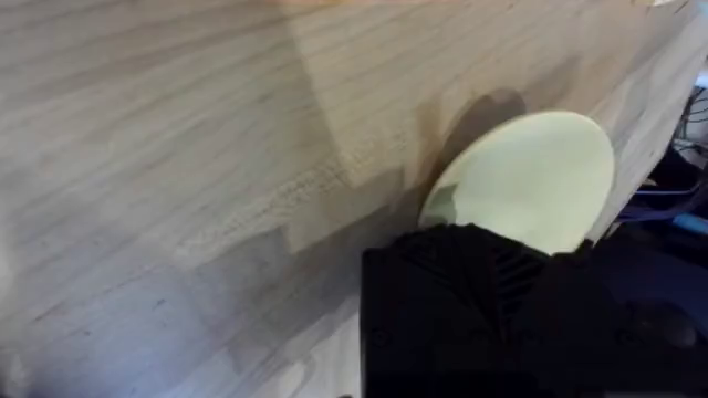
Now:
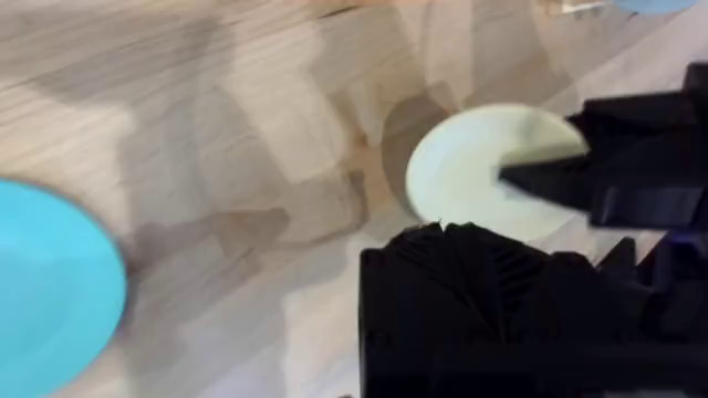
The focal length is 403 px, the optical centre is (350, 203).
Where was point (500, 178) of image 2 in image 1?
moved
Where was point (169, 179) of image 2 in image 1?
[159, 277]
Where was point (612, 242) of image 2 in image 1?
[580, 243]
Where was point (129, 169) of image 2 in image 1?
[78, 277]
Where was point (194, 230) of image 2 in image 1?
[192, 346]
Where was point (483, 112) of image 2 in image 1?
moved
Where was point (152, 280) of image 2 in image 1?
out of view
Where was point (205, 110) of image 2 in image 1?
[239, 144]
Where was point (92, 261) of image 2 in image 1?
out of view
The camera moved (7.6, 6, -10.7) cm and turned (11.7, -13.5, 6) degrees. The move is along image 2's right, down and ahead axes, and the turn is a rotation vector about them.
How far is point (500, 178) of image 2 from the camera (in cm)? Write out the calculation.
Same point in image 1: it moved, so can't triangulate
Estimated depth ≈ 25.3 cm
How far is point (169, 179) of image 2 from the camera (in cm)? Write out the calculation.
Same point in image 1: (159, 277)
Lens distortion: small
With the camera's turn undone = (159, 277) rotated by (-11.7, 13.5, -6) degrees = (270, 372)
Disparity in y = 372 - 179 = 193 px
Pixels from centre = 372 - 203 = 169 px
Depth = (focal length · move down - pixels from centre · move ahead) / disparity = (403 · 6 - 169 · (-10.7)) / 193 = (2418 - (-1808.3)) / 193 = 4226.3 / 193 = 21.9 cm
